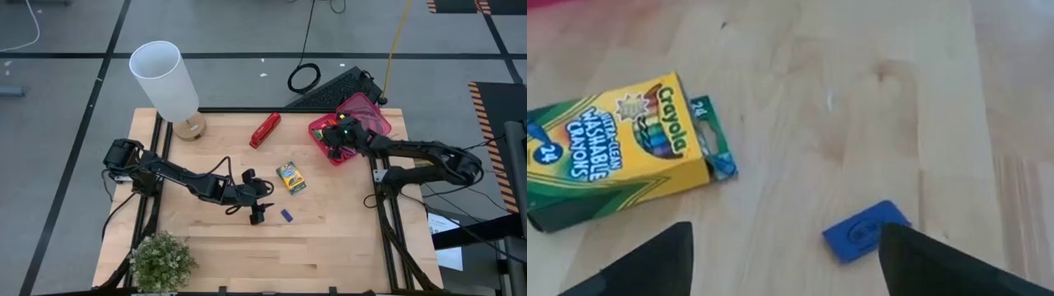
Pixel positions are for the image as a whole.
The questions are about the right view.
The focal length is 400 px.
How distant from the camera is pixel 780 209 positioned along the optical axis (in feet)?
0.765

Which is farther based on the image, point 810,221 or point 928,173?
point 928,173

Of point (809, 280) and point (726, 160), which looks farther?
point (726, 160)

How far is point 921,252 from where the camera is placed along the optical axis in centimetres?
8.7

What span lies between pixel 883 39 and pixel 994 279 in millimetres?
278

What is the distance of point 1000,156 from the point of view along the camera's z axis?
0.268 metres

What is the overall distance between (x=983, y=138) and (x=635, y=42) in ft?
0.861

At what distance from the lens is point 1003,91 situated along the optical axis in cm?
30.3

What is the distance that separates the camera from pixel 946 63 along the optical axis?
0.316 meters

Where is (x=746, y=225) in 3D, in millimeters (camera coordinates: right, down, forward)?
(-26, 45, 226)

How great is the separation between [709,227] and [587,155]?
80 mm

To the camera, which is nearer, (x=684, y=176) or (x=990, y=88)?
(x=684, y=176)

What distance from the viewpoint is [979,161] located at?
0.869 ft

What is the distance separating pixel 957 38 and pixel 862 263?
0.688 ft

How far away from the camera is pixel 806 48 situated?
0.316 meters

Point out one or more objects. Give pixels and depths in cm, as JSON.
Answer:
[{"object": "green-yellow crayon box", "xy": [621, 150], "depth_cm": 21.8}, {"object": "small blue eraser", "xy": [866, 230], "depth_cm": 22.4}]

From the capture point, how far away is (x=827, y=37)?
325mm

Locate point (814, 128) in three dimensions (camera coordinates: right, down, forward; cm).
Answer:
(1.6, -1.3, 27.1)
